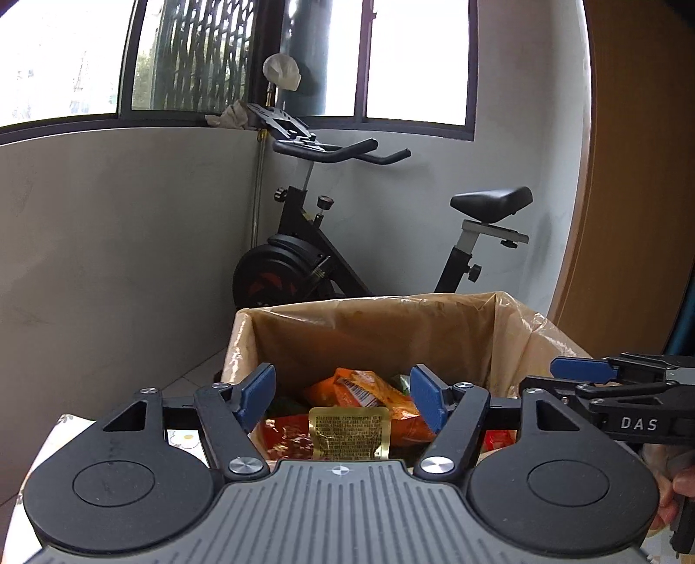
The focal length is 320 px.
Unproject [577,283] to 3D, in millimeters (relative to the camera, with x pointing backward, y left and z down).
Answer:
(-524, -463, -20)

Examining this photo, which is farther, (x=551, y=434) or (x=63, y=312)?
(x=63, y=312)

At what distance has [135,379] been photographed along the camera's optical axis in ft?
3.30

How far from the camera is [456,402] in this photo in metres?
0.10

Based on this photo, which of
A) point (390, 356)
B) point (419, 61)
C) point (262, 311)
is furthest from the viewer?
point (419, 61)

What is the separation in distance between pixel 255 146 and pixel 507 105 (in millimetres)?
1040

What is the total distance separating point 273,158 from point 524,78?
42.43 inches

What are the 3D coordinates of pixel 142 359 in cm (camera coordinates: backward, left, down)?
(-102.6, 73.2, 24.5)

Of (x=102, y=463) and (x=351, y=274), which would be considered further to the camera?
(x=351, y=274)

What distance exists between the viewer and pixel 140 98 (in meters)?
0.90

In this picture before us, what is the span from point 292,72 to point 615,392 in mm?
1559

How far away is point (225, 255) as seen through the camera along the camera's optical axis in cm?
132.9

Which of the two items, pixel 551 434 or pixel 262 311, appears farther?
pixel 262 311

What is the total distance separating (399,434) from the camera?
0.25m

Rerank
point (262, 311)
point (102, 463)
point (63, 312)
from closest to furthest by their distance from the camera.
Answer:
point (102, 463) < point (262, 311) < point (63, 312)

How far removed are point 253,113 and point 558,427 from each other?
1143 millimetres

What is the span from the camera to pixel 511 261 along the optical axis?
105.0 centimetres

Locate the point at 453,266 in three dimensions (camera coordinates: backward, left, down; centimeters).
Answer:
(-92.6, -32.7, -7.9)

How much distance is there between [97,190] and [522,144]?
1360 mm

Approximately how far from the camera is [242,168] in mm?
1286

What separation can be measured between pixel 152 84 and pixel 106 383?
114.5cm

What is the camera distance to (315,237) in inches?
43.60

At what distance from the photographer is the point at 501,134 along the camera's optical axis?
0.94m
